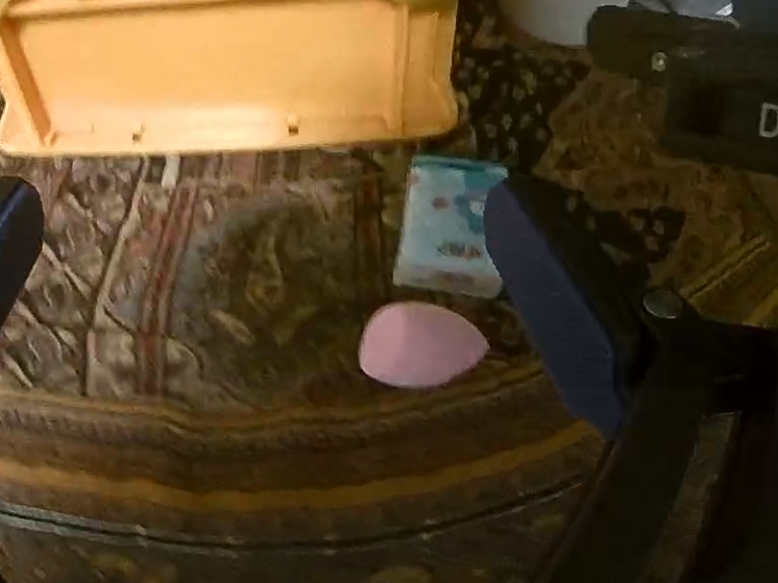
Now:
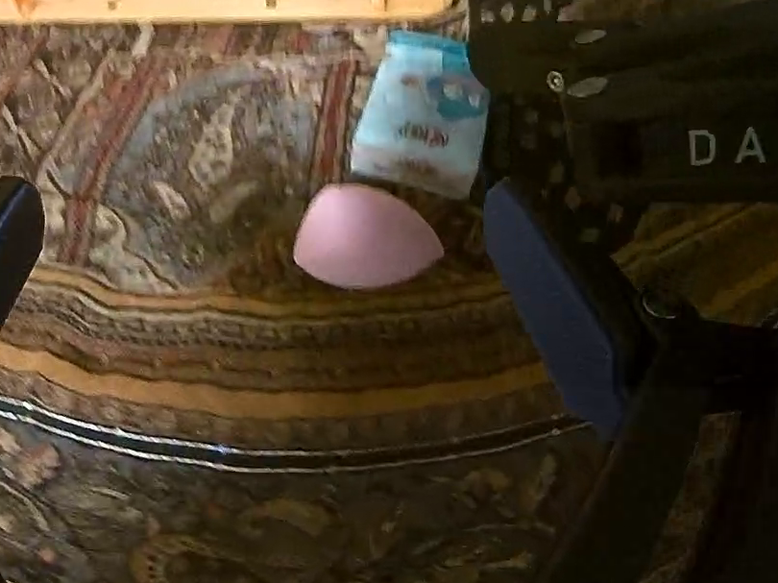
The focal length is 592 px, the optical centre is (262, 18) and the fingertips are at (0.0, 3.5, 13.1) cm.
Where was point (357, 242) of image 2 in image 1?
[414, 349]
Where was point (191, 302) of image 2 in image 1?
[274, 417]
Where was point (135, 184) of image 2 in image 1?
[196, 315]
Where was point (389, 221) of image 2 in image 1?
[439, 328]
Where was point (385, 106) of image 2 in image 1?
[423, 228]
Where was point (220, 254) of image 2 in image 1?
[290, 371]
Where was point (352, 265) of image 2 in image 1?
[413, 368]
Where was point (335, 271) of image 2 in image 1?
[399, 375]
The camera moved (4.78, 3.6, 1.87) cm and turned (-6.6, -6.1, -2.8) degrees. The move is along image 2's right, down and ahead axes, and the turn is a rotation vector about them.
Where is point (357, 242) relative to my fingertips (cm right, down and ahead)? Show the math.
Same point in image 1: (414, 349)
Lens distortion: too large to triangulate
Estimated depth: about 19.6 cm
Right of the camera: about 3.3 cm
Down from the camera: about 7.9 cm
From the fingertips = (right, down, depth) - fingertips = (3.3, 7.9, 19.6) - (0.0, 3.5, 13.1) = (3.3, 4.4, 6.5) cm
Between the fingers? no
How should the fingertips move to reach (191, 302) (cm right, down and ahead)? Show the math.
Same point in image 1: (274, 417)
Lens distortion: significant, but it mostly cancels in the depth
With the camera's turn undone = (274, 417) rotated by (6.6, 6.1, 2.8) degrees = (318, 328)
Disparity in x = 318 - 191 = 127 px
Pixels from centre = 318 - 262 = 56 px
Depth = (focal length * move right - pixels from centre * move ahead) / disparity = (592 * 4.78 - 56 * 1.87) / 127 = (2829.76 - 104.72) / 127 = 2725.04 / 127 = 21.5 cm
Right of the camera: about -2.8 cm
Down from the camera: about 11.3 cm
From the fingertips = (right, down, depth) - fingertips = (-2.8, 11.3, 21.5) - (0.0, 3.5, 13.1) = (-2.8, 7.8, 8.4) cm
Between the fingers? no
